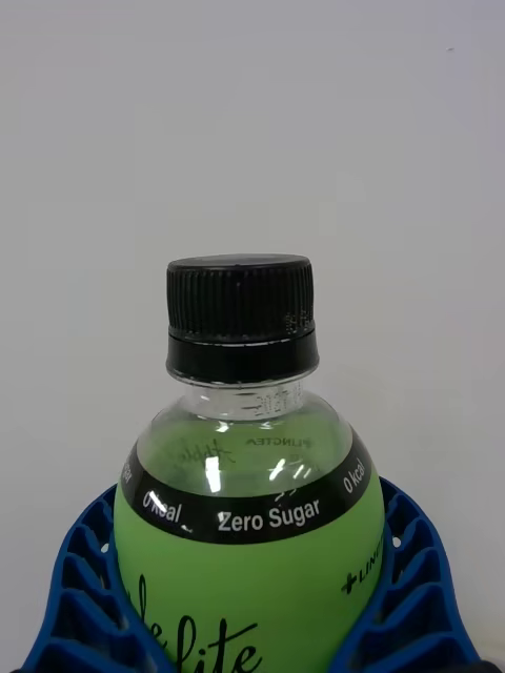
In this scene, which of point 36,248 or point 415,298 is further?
point 36,248

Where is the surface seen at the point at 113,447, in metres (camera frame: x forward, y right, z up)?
(0.276, -0.093, -0.074)

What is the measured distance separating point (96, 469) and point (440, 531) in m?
0.221

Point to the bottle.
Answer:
(247, 505)

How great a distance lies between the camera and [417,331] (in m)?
0.228

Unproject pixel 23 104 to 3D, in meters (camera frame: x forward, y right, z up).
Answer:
(0.264, -0.147, 0.150)

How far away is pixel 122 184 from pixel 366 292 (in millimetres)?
162

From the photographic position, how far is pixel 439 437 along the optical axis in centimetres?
23.3

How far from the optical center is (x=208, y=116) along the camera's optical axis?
23.9 centimetres

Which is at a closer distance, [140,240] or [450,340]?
[450,340]

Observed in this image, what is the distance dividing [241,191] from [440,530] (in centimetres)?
23.1

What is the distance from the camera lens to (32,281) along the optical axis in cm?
27.1

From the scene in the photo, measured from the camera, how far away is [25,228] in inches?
10.60

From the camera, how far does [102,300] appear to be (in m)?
0.266

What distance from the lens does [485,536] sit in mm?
236

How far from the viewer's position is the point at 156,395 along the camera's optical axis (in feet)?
0.883

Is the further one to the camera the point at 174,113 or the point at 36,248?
the point at 36,248

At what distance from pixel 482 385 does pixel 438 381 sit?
0.077ft
